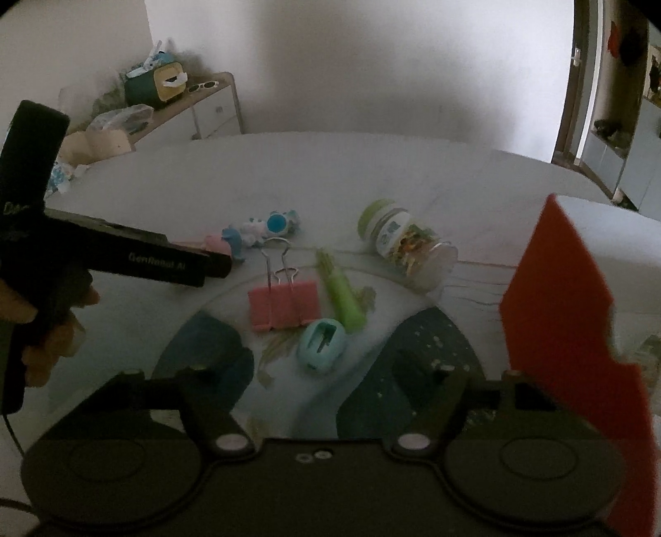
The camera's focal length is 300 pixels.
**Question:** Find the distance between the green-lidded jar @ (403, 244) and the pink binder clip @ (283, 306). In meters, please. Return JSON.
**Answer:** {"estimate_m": 0.099}

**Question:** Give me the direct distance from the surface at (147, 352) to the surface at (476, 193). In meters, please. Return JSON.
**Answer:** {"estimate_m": 0.385}

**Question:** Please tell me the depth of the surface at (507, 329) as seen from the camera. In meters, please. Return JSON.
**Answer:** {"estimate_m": 0.197}

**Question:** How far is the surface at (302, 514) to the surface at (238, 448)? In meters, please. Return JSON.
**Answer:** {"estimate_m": 0.021}

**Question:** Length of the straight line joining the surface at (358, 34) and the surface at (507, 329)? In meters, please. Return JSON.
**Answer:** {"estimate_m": 1.025}

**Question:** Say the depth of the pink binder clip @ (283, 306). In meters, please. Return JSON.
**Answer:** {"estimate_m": 0.218}

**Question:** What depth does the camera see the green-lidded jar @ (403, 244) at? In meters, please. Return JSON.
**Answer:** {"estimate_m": 0.225}

